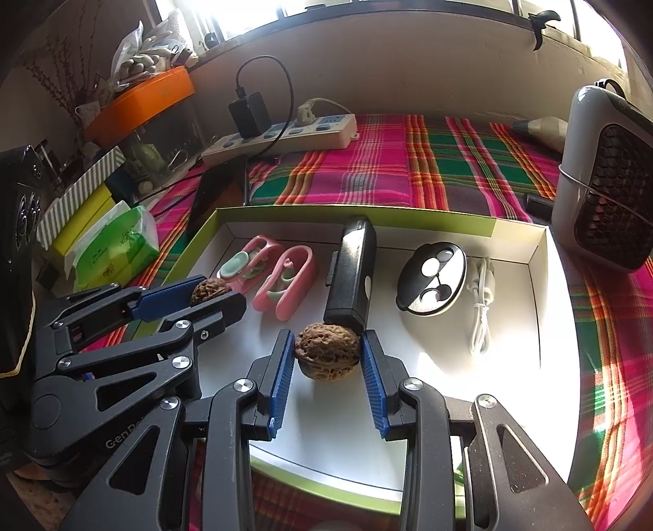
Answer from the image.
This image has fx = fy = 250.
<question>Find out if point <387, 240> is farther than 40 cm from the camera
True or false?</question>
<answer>False.</answer>
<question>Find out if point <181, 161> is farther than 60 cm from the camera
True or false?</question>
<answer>False.</answer>
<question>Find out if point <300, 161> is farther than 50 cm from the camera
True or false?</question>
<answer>False.</answer>
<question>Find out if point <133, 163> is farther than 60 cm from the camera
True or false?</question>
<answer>False.</answer>
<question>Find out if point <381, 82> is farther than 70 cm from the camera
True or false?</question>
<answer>False.</answer>
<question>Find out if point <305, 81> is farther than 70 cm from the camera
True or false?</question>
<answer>False.</answer>
